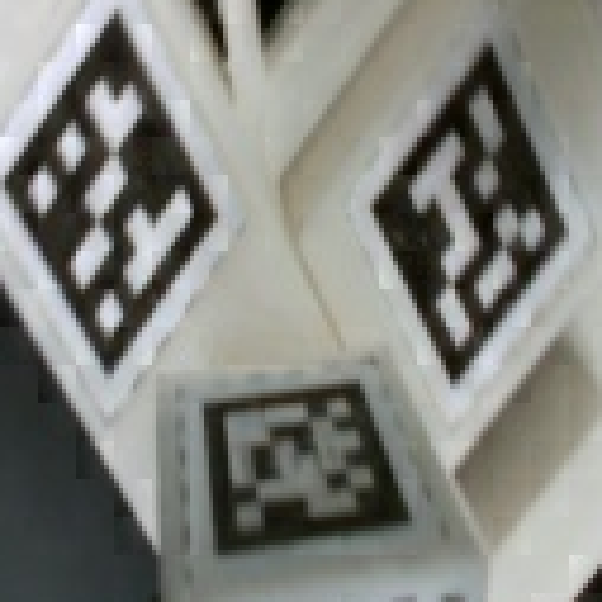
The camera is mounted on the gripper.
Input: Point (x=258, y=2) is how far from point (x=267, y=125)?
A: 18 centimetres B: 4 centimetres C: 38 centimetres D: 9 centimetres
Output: D: 9 centimetres
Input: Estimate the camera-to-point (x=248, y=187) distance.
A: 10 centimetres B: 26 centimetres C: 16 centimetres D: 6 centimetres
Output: A: 10 centimetres
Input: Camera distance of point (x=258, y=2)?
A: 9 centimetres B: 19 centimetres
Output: B: 19 centimetres
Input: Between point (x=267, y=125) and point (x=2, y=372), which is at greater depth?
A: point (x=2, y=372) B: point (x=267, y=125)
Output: A: point (x=2, y=372)
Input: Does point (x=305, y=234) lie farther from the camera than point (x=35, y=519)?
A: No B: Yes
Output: A: No
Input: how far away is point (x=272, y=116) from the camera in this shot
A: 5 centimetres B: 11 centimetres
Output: B: 11 centimetres
